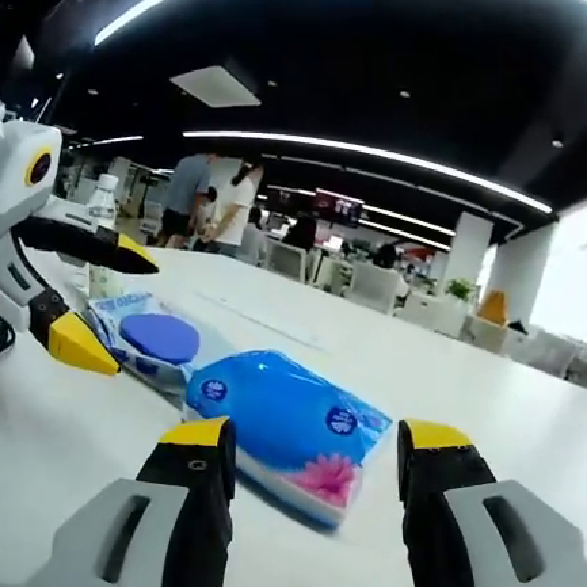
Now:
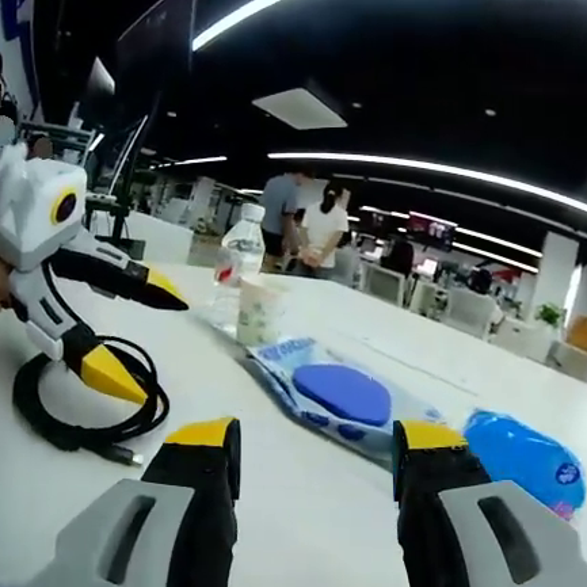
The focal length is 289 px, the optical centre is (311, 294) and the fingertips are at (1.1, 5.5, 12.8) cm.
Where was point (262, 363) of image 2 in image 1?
[95, 313]
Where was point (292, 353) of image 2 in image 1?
[128, 305]
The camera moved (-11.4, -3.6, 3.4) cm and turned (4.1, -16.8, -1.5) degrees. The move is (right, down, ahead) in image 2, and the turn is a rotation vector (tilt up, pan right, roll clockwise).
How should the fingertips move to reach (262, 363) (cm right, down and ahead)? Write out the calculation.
Same point in image 1: (95, 313)
Lens distortion: too large to triangulate
Estimated depth ≈ 29.1 cm
Right of the camera ≈ -5.1 cm
Down from the camera ≈ 7.2 cm
Offset = (right, down, depth) − fingertips = (-5.1, 7.2, 29.1) − (1.1, 5.5, 12.8) = (-6.2, 1.7, 16.3) cm
Between the fingers? no
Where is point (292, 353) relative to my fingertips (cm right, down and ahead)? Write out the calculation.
Same point in image 1: (128, 305)
Lens distortion: too large to triangulate
Estimated depth ≈ 33.6 cm
Right of the camera = (x − centre x) × depth / focal length = (292 − 311) × 33.6 / 289 = -2.2 cm
Down from the camera = (y − centre y) × depth / focal length = (353 − 294) × 33.6 / 289 = 6.9 cm
Offset = (right, down, depth) − fingertips = (-2.2, 6.9, 33.6) − (1.1, 5.5, 12.8) = (-3.3, 1.4, 20.8) cm
Between the fingers? no
